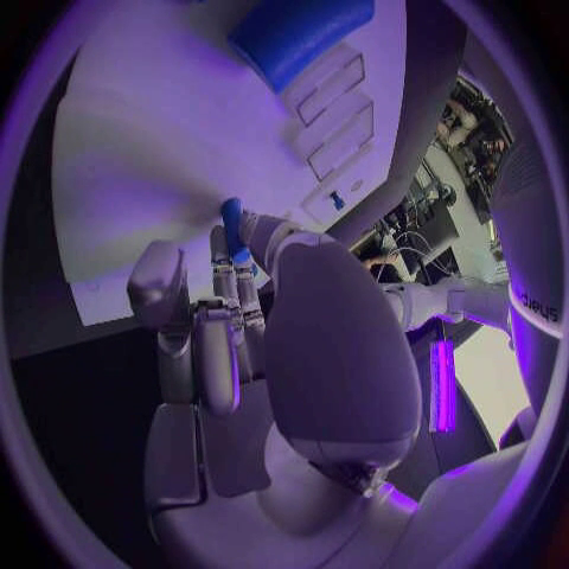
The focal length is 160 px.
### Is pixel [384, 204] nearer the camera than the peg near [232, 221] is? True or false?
False

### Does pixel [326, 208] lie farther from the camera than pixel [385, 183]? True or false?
False

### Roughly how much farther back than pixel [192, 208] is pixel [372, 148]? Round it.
Around 0.05m

